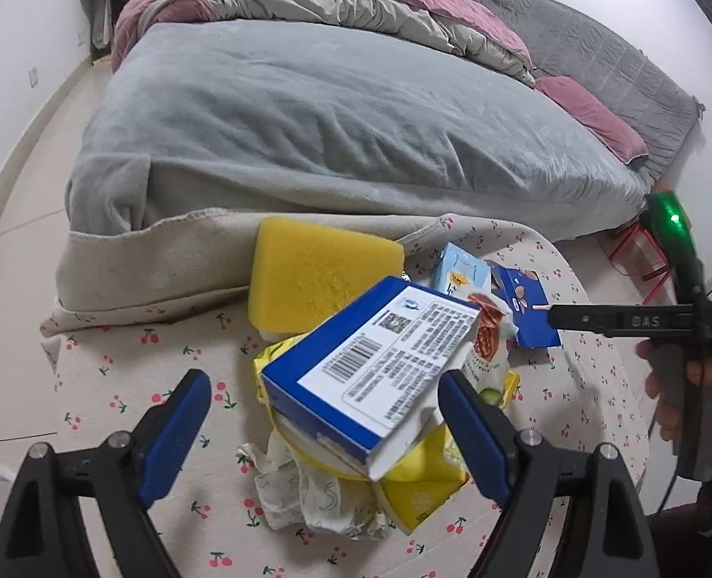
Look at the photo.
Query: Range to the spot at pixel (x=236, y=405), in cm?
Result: approximately 18.2 cm
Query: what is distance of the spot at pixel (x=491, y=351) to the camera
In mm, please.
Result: approximately 180 mm
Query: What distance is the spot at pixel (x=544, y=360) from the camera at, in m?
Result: approximately 0.276 m
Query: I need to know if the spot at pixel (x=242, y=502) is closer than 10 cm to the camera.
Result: no
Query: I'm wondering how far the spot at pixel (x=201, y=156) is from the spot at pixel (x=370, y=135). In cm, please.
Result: approximately 12.3 cm
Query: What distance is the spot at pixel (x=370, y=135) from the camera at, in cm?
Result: approximately 21.4 cm
